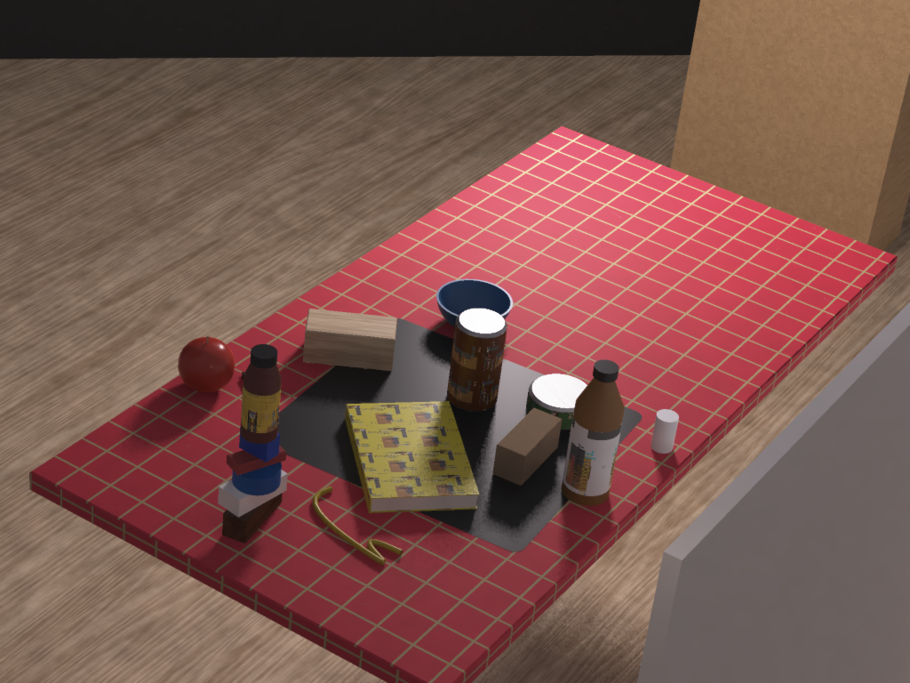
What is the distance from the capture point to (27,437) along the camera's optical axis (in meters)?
3.940

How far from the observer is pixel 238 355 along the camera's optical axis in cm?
273.8

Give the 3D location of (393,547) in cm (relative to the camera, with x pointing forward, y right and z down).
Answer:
(242.5, -7.2, 24.0)

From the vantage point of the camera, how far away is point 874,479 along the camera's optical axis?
250.4cm

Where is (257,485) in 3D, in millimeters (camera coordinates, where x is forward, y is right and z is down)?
(2389, -227, 165)

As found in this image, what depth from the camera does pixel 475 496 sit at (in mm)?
2505

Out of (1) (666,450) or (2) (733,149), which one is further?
(2) (733,149)

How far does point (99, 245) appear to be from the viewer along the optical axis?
179.11 inches

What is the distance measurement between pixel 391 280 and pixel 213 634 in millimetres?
894

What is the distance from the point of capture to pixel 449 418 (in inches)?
103.42

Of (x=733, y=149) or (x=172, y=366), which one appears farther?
(x=733, y=149)

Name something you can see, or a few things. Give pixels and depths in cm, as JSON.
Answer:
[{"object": "cylinder", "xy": [664, 431], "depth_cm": 263.2}, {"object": "box", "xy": [527, 446], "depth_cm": 255.3}]

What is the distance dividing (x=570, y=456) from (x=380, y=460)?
0.231 metres

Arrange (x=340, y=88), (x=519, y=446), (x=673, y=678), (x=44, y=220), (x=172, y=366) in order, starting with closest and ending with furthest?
(x=673, y=678)
(x=519, y=446)
(x=172, y=366)
(x=44, y=220)
(x=340, y=88)

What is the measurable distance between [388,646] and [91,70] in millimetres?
3246

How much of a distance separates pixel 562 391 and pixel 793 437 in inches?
22.59

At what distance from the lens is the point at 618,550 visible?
3839 millimetres

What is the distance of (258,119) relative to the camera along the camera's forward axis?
512.5cm
